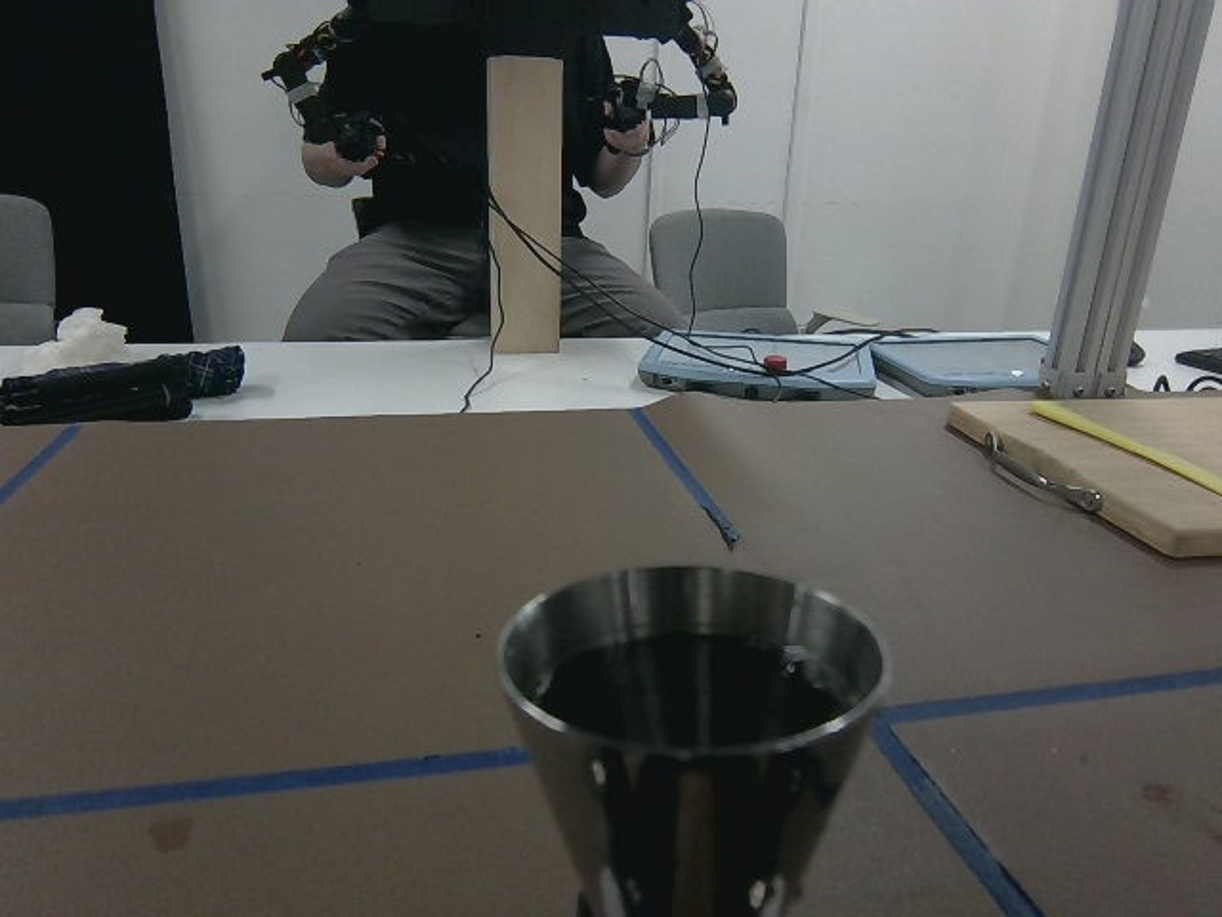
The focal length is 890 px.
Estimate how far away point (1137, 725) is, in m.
0.34
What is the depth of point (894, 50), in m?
2.57
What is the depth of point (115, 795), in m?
0.29
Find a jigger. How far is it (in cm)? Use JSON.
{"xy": [694, 705], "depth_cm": 12.4}
